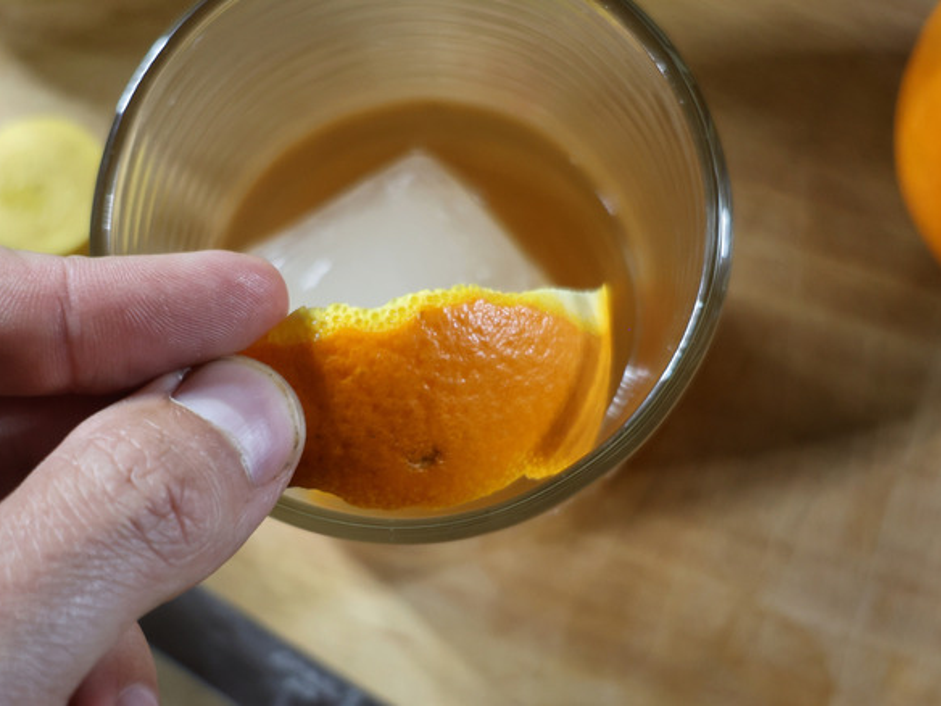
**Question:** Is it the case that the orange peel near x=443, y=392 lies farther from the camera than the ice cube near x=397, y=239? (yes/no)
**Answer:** No.

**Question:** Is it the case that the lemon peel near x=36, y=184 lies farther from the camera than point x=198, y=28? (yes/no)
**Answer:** Yes.

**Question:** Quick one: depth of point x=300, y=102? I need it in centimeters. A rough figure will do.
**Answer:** 23 centimeters.

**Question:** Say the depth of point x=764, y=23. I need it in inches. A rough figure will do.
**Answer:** I'd say 10 inches.

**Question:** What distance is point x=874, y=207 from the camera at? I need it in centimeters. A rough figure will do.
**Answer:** Roughly 24 centimeters.

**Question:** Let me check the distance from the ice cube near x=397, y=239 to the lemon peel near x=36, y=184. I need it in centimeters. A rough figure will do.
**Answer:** About 7 centimeters.

